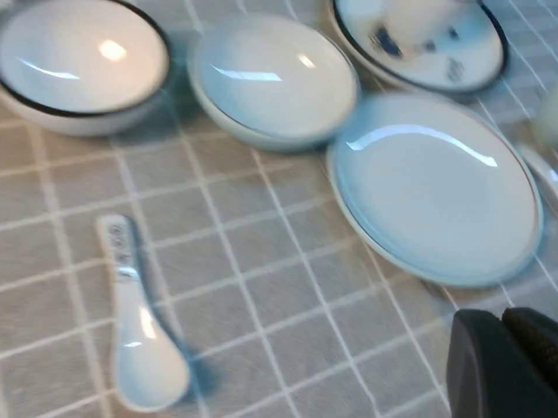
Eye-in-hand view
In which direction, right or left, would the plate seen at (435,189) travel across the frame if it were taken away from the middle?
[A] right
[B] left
A
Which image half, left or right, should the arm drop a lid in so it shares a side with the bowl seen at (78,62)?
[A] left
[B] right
A
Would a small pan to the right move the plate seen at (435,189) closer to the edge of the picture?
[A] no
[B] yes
A
